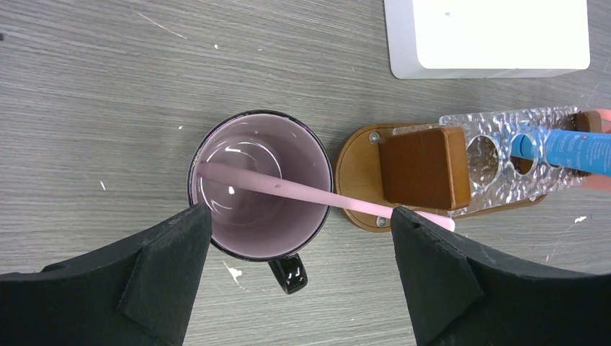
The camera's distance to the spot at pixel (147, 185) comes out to 23.6 cm.
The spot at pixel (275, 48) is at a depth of 27.3 cm.
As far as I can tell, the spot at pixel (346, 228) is 30.2 cm from the camera.
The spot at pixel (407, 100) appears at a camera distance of 32.8 cm.
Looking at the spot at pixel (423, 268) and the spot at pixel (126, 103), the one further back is the spot at pixel (126, 103).
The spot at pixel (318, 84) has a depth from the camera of 28.8 cm.
